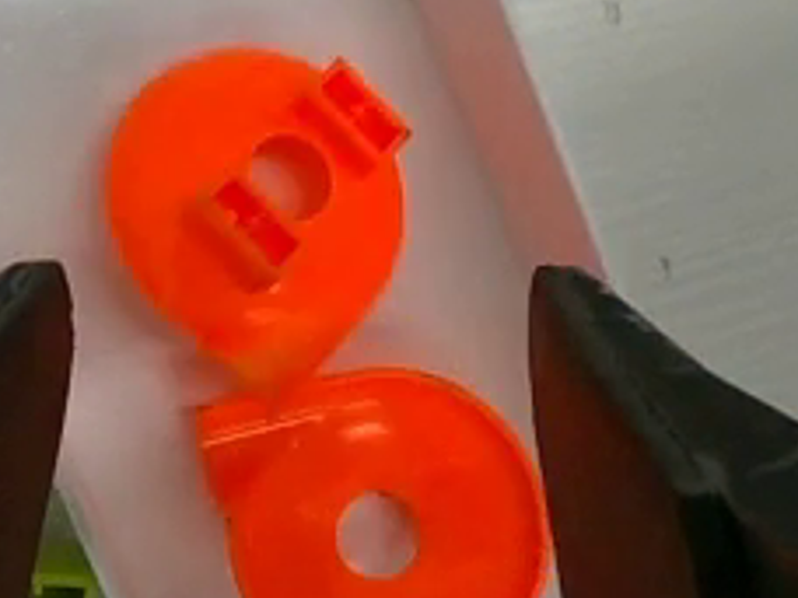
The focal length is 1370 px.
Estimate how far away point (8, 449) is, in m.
0.124
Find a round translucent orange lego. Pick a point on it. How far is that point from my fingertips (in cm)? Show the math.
Where the fingertips would meet: at (317, 294), depth ≈ 14.9 cm
Round translucent orange lego: at (250, 162), depth ≈ 19.9 cm
Forward = object depth − fingertip depth = 19.9 − 14.9 = 5.0 cm
Right of the fingertips ≈ -1.2 cm
Down from the fingertips ≈ -1.4 cm
Straight-line distance = √(forward² + right² + down²) = √(5.0² + (-1.2)² + (-1.4)²) = 5.3 cm
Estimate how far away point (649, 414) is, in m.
0.100
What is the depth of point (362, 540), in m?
0.212
